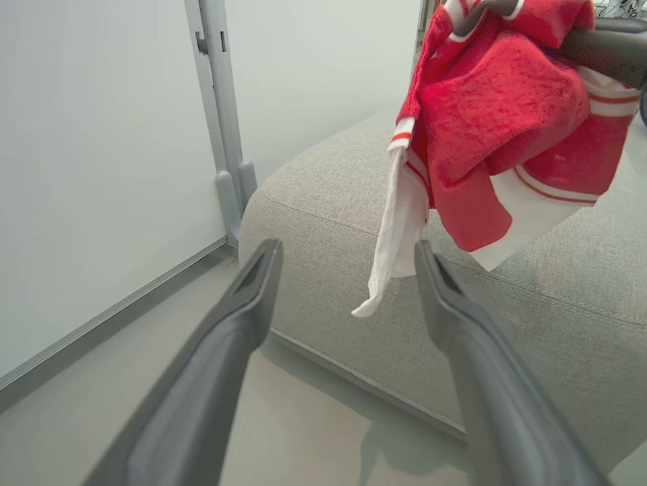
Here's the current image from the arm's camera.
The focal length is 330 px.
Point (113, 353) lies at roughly 62.2 centimetres from the camera.
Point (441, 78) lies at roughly 17.7 centimetres from the camera.
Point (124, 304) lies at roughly 63.7 centimetres from the camera.
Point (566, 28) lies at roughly 16.0 centimetres from the camera.
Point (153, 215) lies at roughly 62.5 centimetres from the camera.
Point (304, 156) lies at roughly 51.7 centimetres from the camera.
